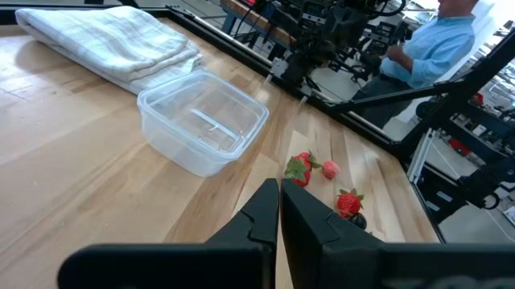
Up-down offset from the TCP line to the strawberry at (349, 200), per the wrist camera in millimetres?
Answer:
down by 142mm
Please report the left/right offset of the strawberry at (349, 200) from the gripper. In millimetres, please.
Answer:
right by 117mm
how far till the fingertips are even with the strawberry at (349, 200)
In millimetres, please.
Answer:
224mm
